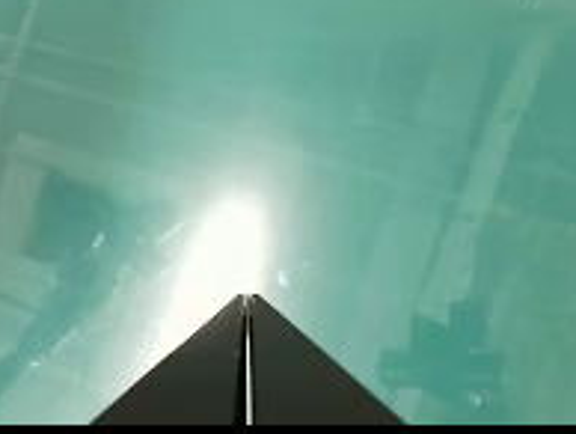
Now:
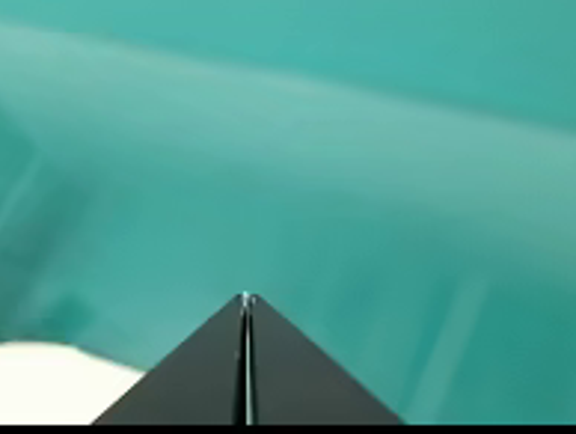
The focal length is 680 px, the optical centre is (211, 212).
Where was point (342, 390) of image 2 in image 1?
on the gripper
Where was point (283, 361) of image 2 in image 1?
on the gripper
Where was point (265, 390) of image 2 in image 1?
on the gripper
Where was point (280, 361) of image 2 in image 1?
on the gripper
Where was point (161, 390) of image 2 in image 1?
on the gripper
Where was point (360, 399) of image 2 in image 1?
on the gripper
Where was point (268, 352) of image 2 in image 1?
on the gripper
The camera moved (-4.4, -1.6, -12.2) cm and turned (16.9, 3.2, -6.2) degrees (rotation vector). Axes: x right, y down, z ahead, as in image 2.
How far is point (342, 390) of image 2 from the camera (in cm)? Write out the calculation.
Match in image 1: it moves with the camera, so can't triangulate
Depth ≈ 11.4 cm
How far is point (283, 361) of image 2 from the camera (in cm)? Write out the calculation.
Match in image 1: it moves with the camera, so can't triangulate
Depth ≈ 12.5 cm
